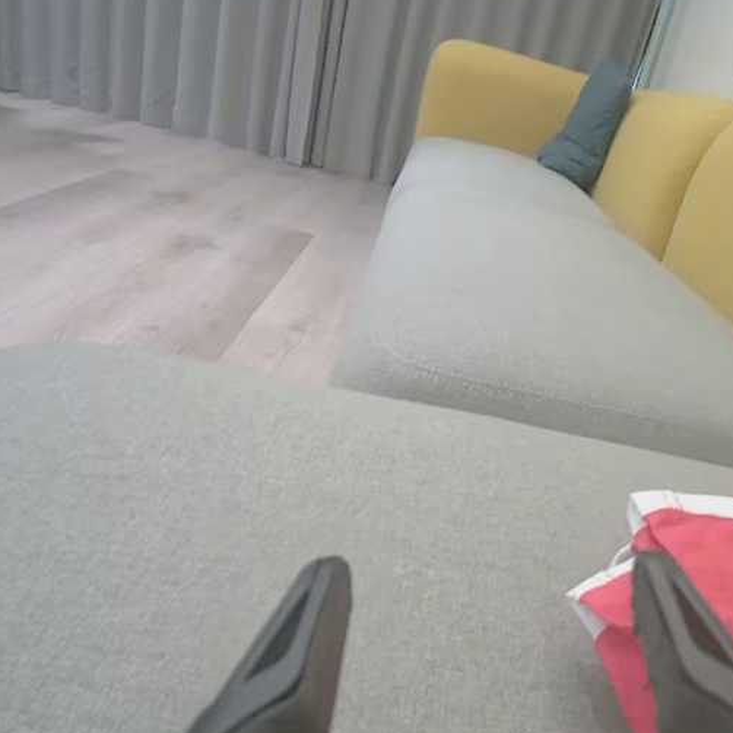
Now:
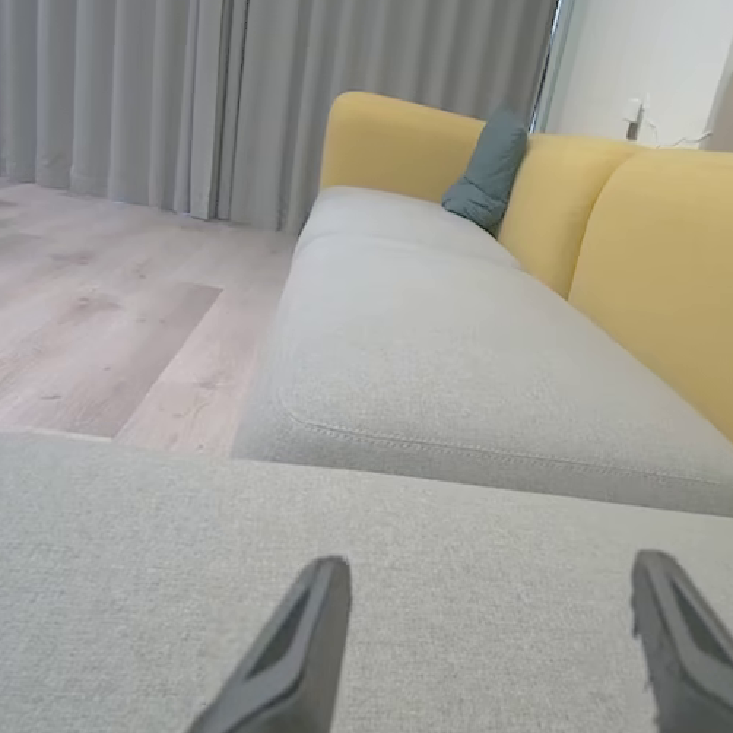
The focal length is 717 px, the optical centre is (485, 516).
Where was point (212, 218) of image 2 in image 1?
[306, 164]
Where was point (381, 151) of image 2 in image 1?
[480, 102]
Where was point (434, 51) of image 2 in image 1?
[540, 0]
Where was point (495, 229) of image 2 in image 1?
[590, 187]
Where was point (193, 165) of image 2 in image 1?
[291, 110]
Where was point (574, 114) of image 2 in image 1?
[682, 70]
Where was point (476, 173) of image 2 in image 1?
[575, 128]
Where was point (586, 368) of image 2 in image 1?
[682, 330]
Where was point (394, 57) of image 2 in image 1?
[500, 5]
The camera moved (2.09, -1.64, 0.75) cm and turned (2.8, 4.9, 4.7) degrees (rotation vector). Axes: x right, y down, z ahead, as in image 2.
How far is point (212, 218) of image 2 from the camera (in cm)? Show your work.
In image 1: (306, 164)
Lens distortion: small
Without the rotation = (306, 164) rotated by (-2.8, -4.9, -4.7) degrees = (217, 216)
Disparity in x = 217 - 212 = 5 px, too small to triangulate
Estimated depth ≈ 340.1 cm
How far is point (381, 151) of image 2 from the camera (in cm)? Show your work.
In image 1: (480, 102)
Lens distortion: small
Without the rotation = (480, 102) rotated by (-2.8, -4.9, -4.7) degrees = (388, 149)
Disparity in x = 388 - 381 = 7 px, too small to triangulate
Estimated depth ≈ 265.5 cm
